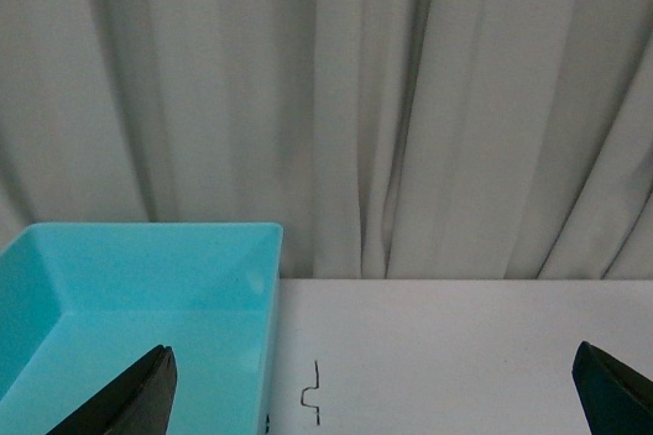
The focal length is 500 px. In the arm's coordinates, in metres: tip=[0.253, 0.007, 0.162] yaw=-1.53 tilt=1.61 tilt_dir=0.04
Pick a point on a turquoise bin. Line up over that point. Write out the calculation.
Turquoise bin: pixel (102, 277)
Where the gripper would land: below the image
Offset right in the image ~ -0.223 m
Offset up in the image ~ 0.336 m
Image right, in the arm's axes = (cos(yaw), sin(yaw)) = (cos(-1.53), sin(-1.53)) = (0.041, -0.999)
Image up, in the arm's axes = (-sin(yaw), cos(yaw)) = (0.999, 0.041)
Move = offset right * image right + offset up * image up = -0.223 * (0.041, -0.999) + 0.336 * (0.999, 0.041) = (0.327, 0.237) m
Goal = tip + move = (0.253, 0.007) + (0.327, 0.237) = (0.580, 0.244) m
Distance to move = sqrt(0.327**2 + 0.237**2) = 0.404 m
Already lined up (within 0.02 m)? 0.404 >= 0.02, so no
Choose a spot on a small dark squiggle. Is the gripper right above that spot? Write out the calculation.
Small dark squiggle: pixel (317, 375)
Where the gripper would land: below the image
Offset right in the image ~ -0.008 m
Offset up in the image ~ 0.261 m
Image right, in the arm's axes = (cos(yaw), sin(yaw)) = (cos(-1.53), sin(-1.53)) = (0.041, -0.999)
Image up, in the arm's axes = (-sin(yaw), cos(yaw)) = (0.999, 0.041)
Move = offset right * image right + offset up * image up = -0.008 * (0.041, -0.999) + 0.261 * (0.999, 0.041) = (0.260, 0.019) m
Goal = tip + move = (0.253, 0.007) + (0.260, 0.019) = (0.513, 0.026) m
Distance to move = sqrt(0.260**2 + 0.019**2) = 0.261 m
Lined up (within 0.02 m)? 0.261 >= 0.02, so no
